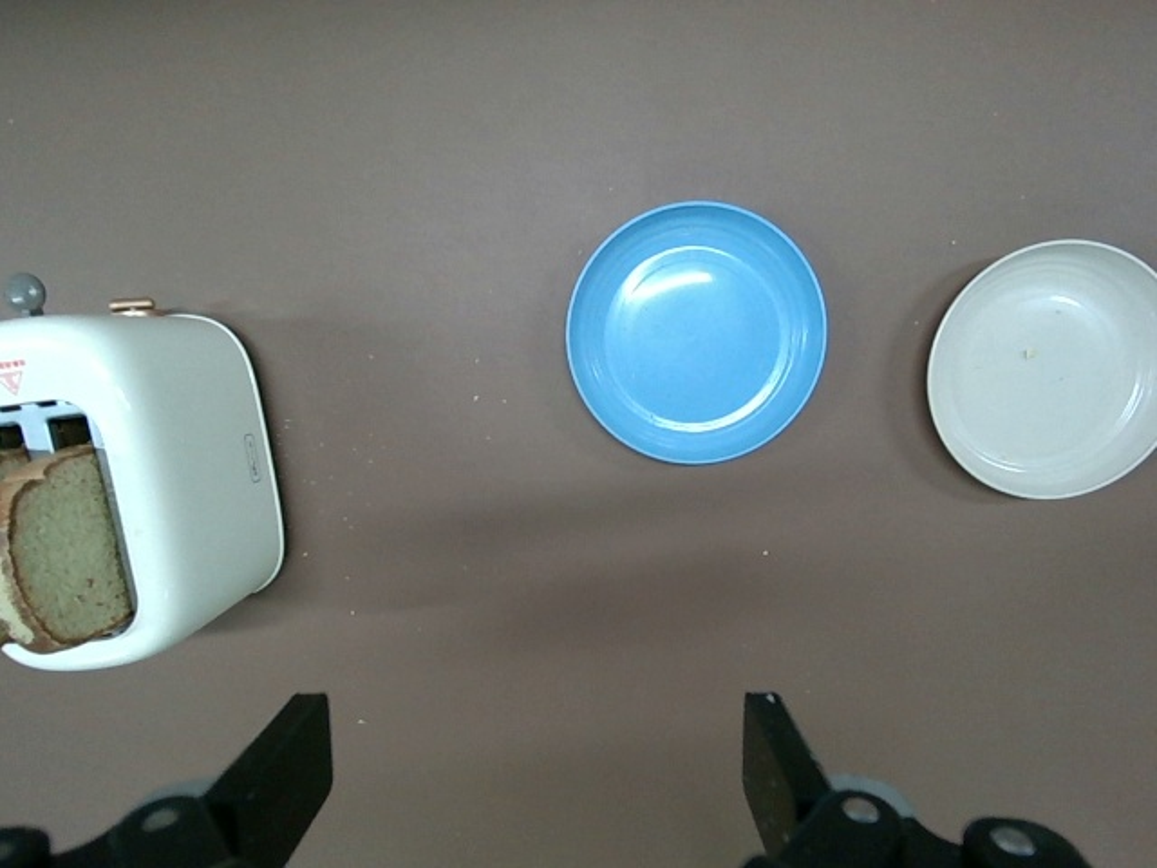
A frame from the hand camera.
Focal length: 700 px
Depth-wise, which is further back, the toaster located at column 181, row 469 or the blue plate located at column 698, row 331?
the blue plate
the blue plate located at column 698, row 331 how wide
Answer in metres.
0.200 metres
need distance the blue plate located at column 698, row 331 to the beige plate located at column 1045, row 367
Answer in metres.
0.276 metres
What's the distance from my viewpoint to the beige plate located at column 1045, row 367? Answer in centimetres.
54.8 centimetres
